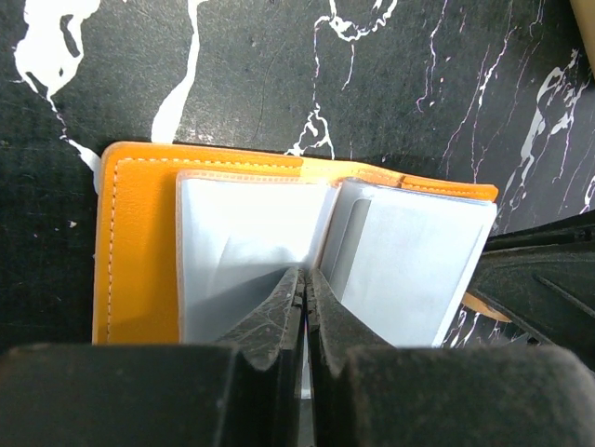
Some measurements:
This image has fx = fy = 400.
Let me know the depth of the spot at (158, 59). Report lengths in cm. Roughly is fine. Approximately 9cm.
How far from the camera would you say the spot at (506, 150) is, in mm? Approximately 203mm.
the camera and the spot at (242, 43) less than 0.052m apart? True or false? False
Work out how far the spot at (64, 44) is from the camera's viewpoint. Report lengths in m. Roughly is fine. The spot at (64, 44) sits about 0.08m away.
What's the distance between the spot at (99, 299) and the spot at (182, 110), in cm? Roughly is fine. 5cm
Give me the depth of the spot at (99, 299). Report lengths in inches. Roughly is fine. Around 4in.
